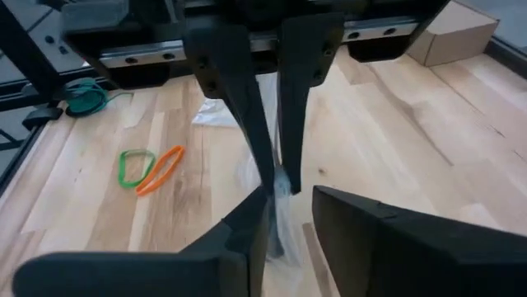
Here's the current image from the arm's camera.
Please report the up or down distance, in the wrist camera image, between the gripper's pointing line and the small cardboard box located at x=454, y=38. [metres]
A correction of 0.073 meters up.
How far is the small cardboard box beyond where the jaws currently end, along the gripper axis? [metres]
0.331 meters or so.
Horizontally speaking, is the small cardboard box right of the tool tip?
Yes.
